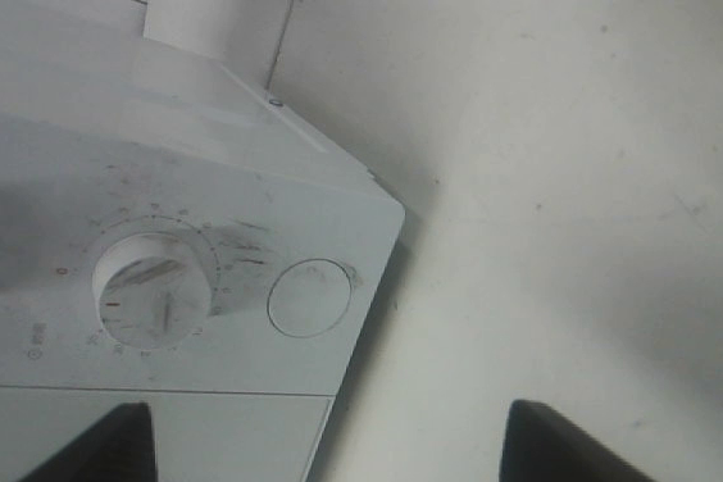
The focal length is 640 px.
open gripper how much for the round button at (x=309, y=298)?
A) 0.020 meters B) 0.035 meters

B

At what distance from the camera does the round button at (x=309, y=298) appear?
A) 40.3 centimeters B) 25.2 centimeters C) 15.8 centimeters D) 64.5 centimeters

B

